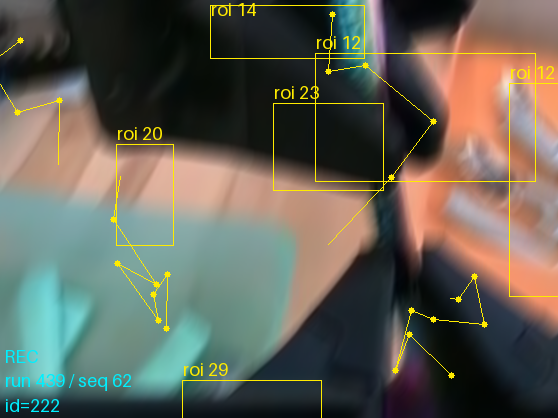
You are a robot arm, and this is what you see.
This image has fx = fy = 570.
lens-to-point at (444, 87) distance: 46 cm
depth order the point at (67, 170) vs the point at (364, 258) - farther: the point at (67, 170)
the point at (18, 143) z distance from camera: 42 cm
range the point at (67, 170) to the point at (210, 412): 40 cm
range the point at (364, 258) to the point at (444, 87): 39 cm
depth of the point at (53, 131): 43 cm
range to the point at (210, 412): 4 cm
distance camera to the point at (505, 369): 6 cm
